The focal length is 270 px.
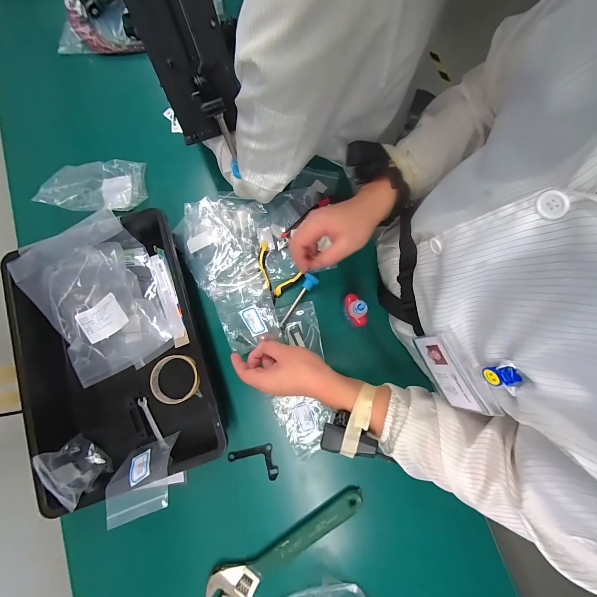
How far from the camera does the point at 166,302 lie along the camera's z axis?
523 millimetres

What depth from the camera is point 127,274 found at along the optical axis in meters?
0.479

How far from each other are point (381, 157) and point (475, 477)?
418mm

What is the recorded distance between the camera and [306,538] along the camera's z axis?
0.453m

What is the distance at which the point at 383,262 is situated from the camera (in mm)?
465

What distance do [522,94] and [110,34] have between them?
0.851 m

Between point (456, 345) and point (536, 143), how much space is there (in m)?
0.191

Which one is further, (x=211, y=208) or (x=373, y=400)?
(x=211, y=208)

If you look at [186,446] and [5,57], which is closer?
[186,446]

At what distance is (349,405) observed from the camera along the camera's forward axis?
0.366 metres

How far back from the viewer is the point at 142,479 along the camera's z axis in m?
0.403

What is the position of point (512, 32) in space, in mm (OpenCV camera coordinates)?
(237, -295, 299)

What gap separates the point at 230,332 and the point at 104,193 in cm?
39.4

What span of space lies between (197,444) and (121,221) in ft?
1.375

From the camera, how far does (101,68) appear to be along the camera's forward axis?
634 millimetres

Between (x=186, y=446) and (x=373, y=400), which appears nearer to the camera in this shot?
(x=373, y=400)

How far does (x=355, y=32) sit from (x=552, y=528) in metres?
0.513

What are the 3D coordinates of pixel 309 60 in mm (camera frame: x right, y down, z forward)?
(12, -251, 285)

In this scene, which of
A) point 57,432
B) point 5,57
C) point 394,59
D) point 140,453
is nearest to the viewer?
point 394,59

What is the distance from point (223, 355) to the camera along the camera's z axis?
56.0 cm

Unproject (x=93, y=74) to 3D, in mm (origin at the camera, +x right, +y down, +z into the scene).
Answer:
(-492, -538, 648)

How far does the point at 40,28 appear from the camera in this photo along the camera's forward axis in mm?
638

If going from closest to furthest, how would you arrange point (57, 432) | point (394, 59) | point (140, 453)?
point (394, 59)
point (140, 453)
point (57, 432)
